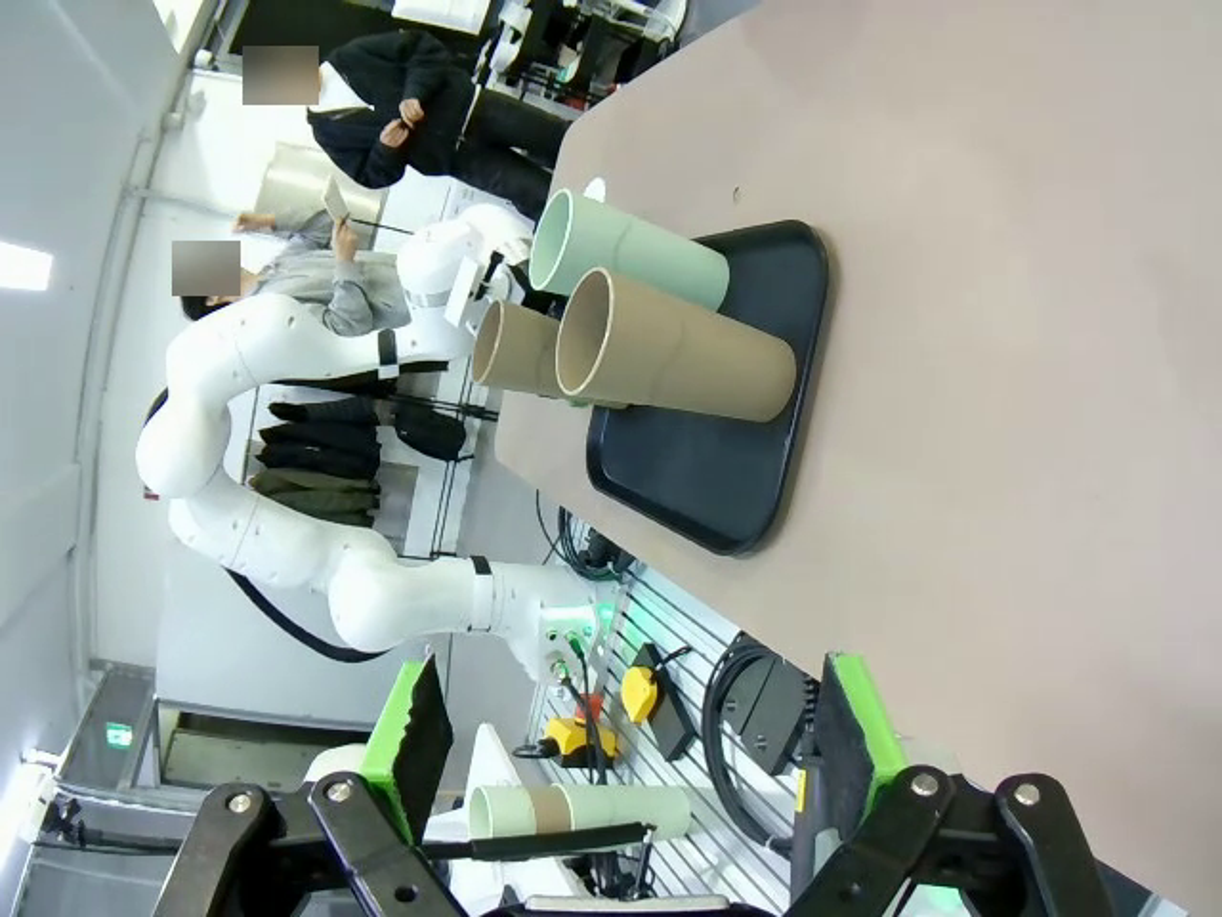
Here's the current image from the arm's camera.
Operator: is the tan cup at (634, 344) thinner than 0.06 meters across
Options: No | Yes
Robot: No
Operator: I want the one farther from the camera, the tan cup at (634, 344) or the black tray.
Options: the tan cup | the black tray
Robot: the black tray
Operator: Before I go further, how long is the tan cup at (634, 344)?
Options: 0.17 meters | 0.31 meters | 0.58 meters
Robot: 0.17 meters
Operator: What is the Euclidean distance between the black tray at (707, 476) and the tan cup at (634, 344)?
Options: 0.19 meters | 0.91 meters | 0.09 meters | 0.41 meters
Robot: 0.19 meters
